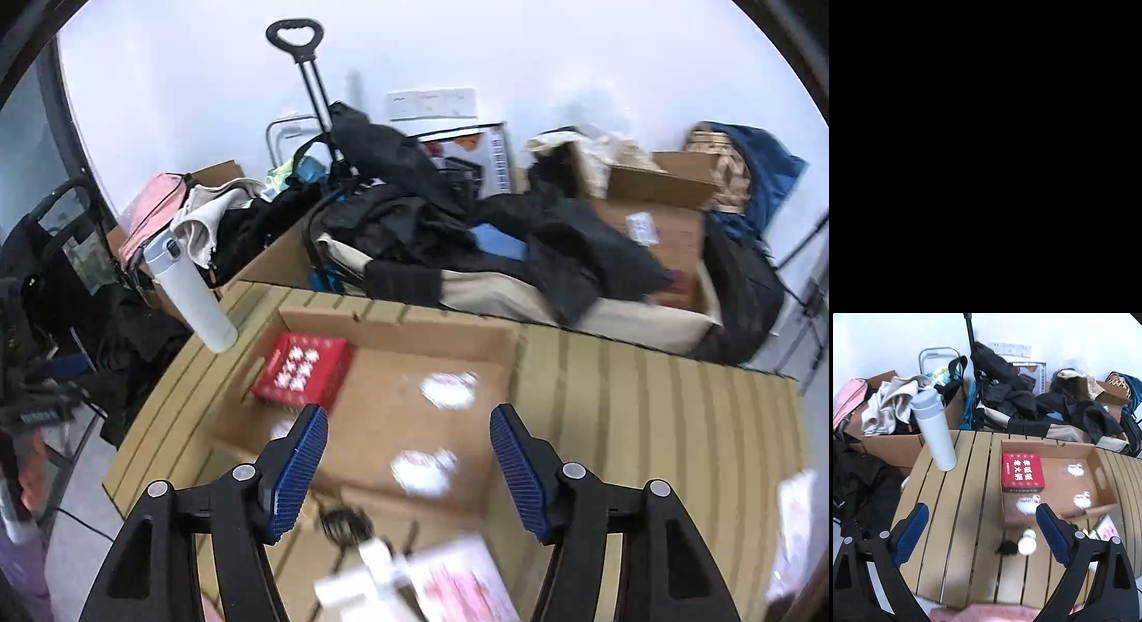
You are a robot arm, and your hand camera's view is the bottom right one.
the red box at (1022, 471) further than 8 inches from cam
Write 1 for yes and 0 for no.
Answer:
1
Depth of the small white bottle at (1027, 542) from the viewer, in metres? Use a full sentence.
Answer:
The small white bottle at (1027, 542) has a depth from the camera of 0.276 metres.
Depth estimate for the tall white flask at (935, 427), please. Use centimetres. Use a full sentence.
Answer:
The tall white flask at (935, 427) is at a depth of 28.2 centimetres.
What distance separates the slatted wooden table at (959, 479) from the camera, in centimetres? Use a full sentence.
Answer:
The distance from the camera to the slatted wooden table at (959, 479) is 39.2 centimetres.
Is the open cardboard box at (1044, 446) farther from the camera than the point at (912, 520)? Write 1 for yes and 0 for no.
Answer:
1
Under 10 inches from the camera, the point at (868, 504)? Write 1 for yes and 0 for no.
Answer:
0
